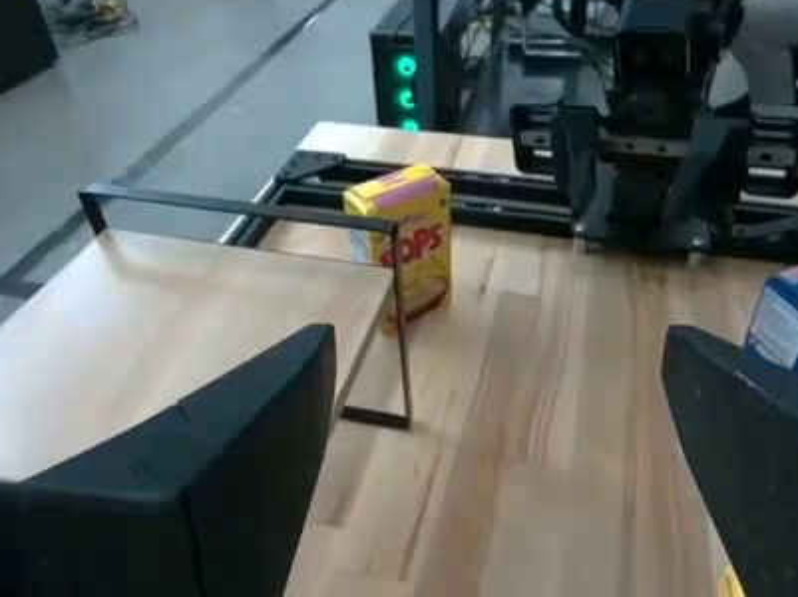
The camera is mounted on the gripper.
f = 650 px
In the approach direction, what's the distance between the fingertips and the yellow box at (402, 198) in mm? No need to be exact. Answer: 369 millimeters
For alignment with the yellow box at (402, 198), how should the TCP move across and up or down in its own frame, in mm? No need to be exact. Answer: 46 millimeters left and 77 millimeters down
